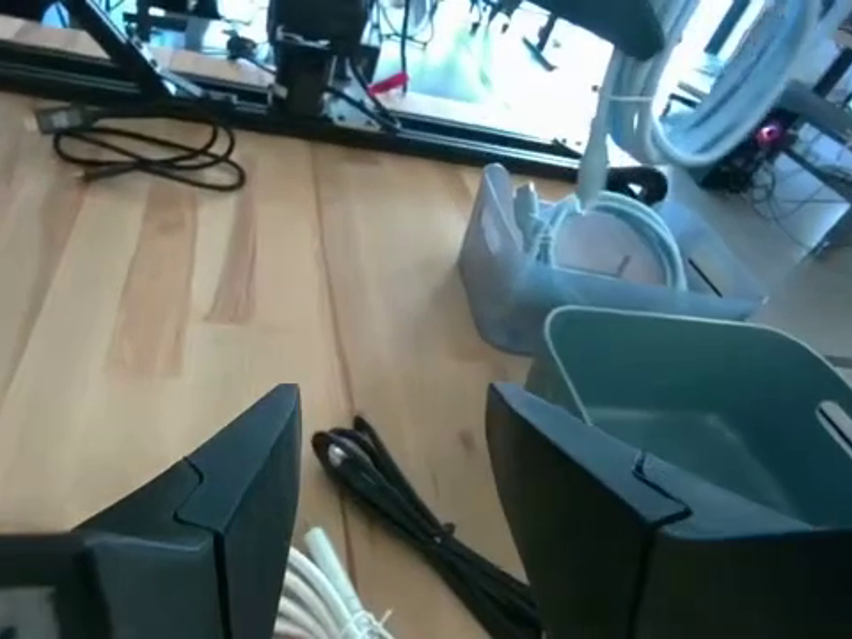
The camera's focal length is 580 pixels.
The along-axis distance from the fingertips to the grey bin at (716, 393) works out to 265 millimeters.
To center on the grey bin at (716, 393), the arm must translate right.
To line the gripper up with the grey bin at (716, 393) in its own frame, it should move 243 millimeters to the right and 138 millimeters down.
